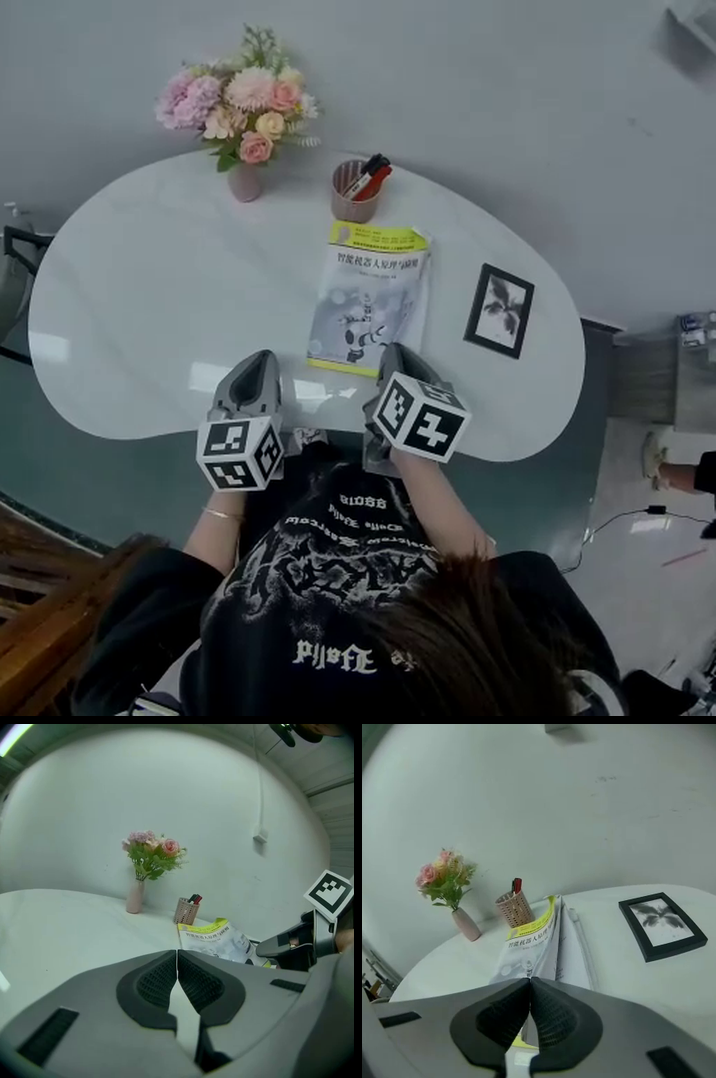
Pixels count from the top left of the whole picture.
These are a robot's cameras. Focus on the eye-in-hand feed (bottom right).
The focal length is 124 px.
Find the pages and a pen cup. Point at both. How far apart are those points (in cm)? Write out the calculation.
Pages: pixel (573, 950), depth ~ 20.1 cm
Pen cup: pixel (513, 909), depth ~ 33.7 cm
Offset across the image ~ 14.3 cm
Depth offset = 33.7 - 20.1 = 13.6 cm
Straight-line distance = sqrt(offset across the image**2 + depth offset**2) = sqrt(14.3**2 + 13.6**2) = 19.7 cm
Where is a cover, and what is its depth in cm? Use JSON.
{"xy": [529, 940], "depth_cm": 27.9}
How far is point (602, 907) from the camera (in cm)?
28.3
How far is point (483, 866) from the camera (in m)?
0.43
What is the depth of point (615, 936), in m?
0.20
